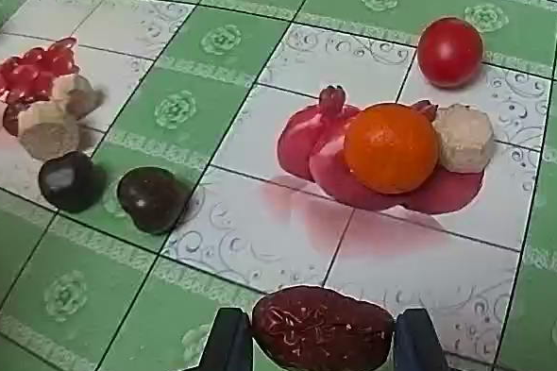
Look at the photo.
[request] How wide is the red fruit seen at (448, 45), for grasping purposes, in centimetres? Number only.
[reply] 3
